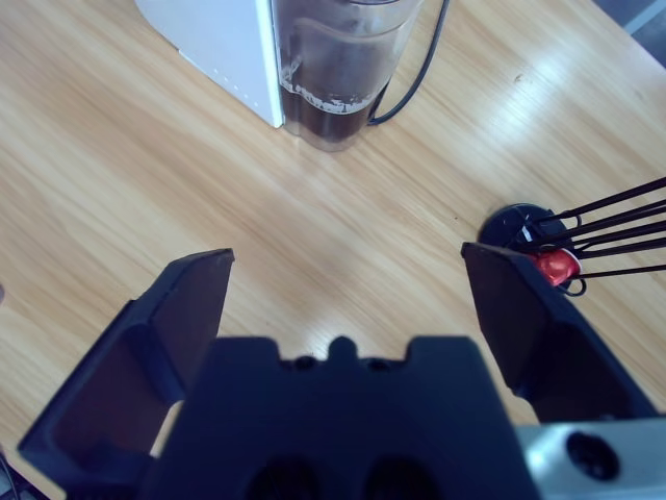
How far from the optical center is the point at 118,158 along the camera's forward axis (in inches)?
11.23

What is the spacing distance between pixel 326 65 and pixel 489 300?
0.584ft

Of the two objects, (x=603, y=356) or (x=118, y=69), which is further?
(x=118, y=69)

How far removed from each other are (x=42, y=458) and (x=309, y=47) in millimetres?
219

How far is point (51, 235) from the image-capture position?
0.270m

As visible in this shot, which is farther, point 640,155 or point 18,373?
point 640,155

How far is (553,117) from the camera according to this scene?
358 millimetres

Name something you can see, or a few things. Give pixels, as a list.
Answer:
- black power cord (425, 69)

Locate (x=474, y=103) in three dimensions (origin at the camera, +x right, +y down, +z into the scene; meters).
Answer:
(0.148, -0.180, 0.345)

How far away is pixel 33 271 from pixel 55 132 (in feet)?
0.425

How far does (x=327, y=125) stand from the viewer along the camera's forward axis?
0.881 feet

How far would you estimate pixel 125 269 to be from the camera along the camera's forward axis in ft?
0.905

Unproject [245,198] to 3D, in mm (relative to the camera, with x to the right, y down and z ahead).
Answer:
(-93, -64, 298)

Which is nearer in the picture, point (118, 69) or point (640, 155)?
point (118, 69)

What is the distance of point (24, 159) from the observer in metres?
0.273

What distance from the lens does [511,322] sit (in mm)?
94

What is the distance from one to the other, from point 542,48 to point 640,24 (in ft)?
5.185

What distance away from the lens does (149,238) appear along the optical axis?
0.925 ft
